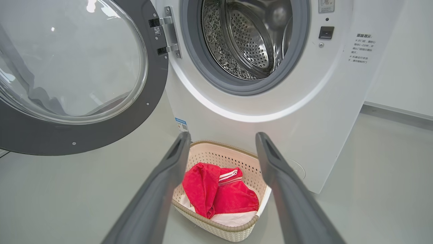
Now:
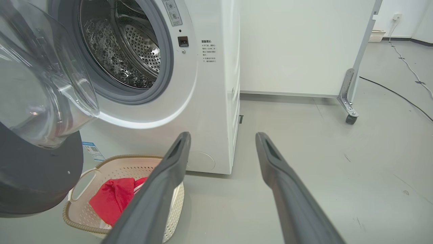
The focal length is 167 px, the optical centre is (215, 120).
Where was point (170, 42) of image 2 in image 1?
[307, 31]
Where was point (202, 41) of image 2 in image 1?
[358, 35]
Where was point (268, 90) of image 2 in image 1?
[378, 103]
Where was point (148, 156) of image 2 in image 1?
[236, 148]
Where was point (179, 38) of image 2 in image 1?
[322, 28]
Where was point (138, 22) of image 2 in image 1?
[247, 8]
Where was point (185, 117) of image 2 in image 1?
[292, 119]
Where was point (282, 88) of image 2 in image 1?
[399, 104]
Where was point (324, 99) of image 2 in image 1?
out of view
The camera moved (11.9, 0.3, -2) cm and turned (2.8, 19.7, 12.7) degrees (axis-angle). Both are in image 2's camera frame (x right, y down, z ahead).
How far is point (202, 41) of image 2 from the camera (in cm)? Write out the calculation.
In image 1: (358, 35)
Lens distortion: too large to triangulate
Estimated depth ≈ 33.2 cm
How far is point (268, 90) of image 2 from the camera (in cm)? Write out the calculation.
In image 1: (378, 103)
Lens distortion: too large to triangulate
Estimated depth ≈ 97.6 cm
